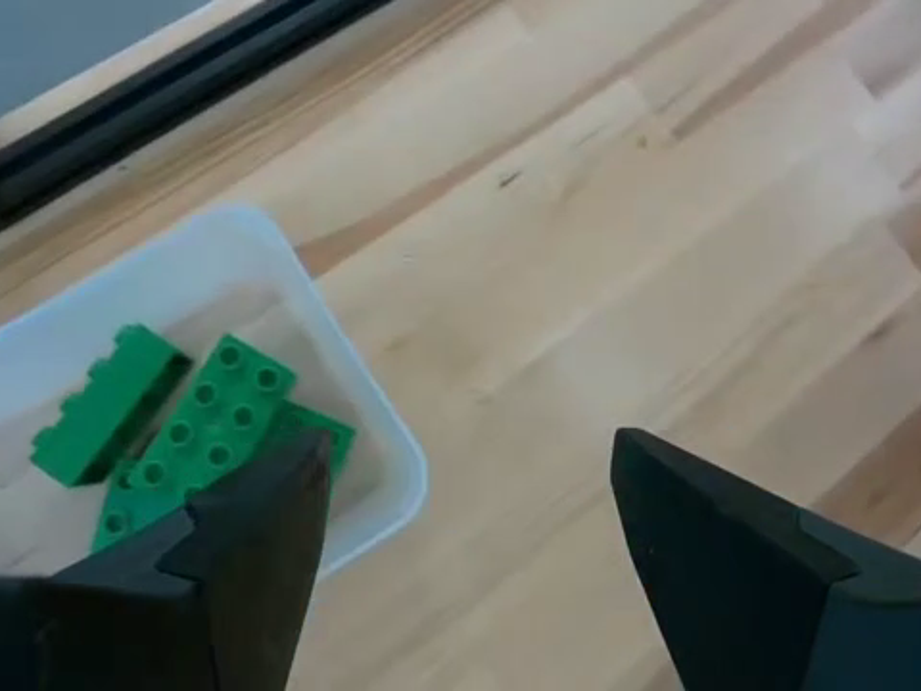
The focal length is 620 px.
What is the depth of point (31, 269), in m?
0.27
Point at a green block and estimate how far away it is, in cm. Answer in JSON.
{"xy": [108, 411], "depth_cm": 23.4}
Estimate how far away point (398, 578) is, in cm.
26.9
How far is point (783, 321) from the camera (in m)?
0.31
